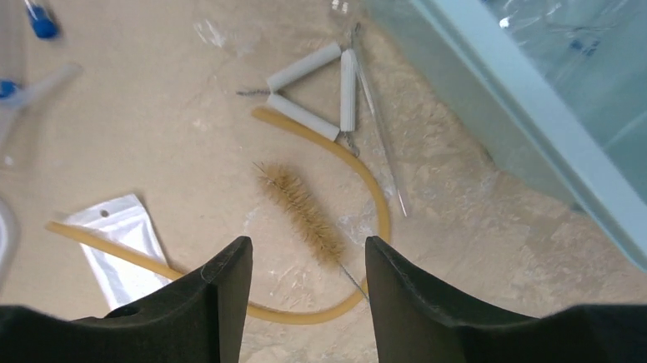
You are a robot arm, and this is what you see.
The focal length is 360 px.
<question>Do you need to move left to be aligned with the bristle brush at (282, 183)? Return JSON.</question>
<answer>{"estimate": true}</answer>
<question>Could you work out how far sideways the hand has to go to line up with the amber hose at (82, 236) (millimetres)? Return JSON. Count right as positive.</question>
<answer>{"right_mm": -177}</answer>
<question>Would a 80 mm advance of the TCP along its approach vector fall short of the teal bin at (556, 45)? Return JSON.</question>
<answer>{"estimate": true}</answer>
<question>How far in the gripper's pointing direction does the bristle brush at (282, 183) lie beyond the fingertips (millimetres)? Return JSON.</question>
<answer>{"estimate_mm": 101}</answer>
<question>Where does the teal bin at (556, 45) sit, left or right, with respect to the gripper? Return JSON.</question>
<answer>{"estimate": "right"}</answer>
